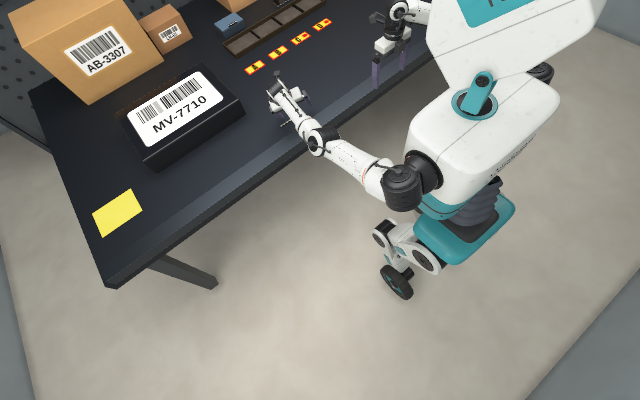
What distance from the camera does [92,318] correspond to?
1790 millimetres

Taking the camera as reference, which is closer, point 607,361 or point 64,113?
point 607,361

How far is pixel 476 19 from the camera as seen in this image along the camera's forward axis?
1.646 feet

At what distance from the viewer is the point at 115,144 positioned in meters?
1.38

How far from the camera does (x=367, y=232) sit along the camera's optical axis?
5.953 ft

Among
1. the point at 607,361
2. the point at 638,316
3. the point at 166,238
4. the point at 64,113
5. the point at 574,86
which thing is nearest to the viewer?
the point at 166,238

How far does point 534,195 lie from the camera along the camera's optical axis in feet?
5.86

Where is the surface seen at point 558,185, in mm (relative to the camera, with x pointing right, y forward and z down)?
(1479, 1796, -90)

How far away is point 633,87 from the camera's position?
6.690 feet

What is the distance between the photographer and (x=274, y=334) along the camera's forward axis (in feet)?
5.32

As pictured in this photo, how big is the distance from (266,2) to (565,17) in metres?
1.74

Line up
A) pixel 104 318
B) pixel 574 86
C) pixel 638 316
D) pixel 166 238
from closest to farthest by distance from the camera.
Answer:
1. pixel 166 238
2. pixel 638 316
3. pixel 104 318
4. pixel 574 86

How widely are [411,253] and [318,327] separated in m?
0.80

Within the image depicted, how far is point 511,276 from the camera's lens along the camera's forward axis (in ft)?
5.26

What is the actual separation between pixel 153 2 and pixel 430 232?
230.2 cm

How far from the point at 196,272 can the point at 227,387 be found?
2.065 ft

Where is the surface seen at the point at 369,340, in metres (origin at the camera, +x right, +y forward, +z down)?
(0.265, 1.551, 0.753)

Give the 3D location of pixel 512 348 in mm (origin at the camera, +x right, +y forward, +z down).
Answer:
(969, 1457, 747)

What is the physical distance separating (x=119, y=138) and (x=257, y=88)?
0.70 metres

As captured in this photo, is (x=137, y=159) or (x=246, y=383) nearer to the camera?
(x=137, y=159)

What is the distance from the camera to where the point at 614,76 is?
82.66 inches

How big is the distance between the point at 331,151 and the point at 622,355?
138.3 cm

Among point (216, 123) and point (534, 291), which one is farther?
point (534, 291)
